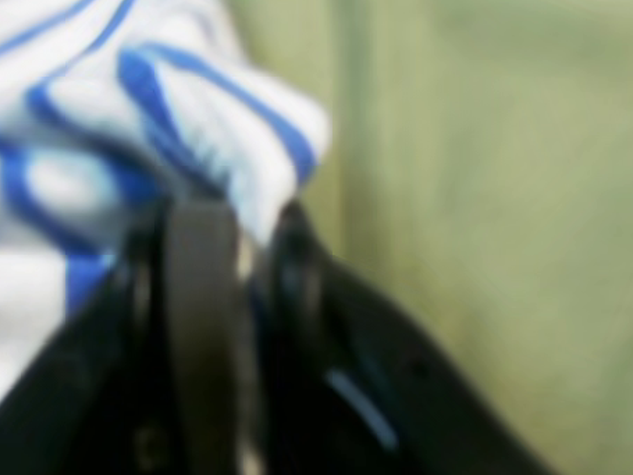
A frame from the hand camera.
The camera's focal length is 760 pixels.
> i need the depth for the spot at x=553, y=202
18.4 cm.
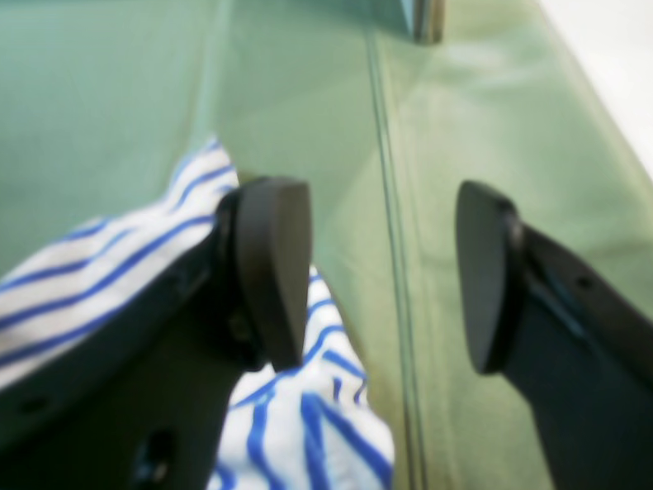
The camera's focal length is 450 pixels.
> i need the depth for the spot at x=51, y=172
32.6 cm.
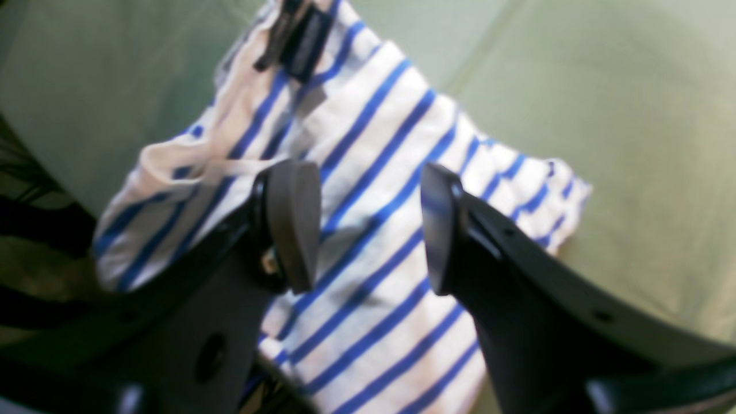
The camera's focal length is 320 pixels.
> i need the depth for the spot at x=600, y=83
23.5 cm.
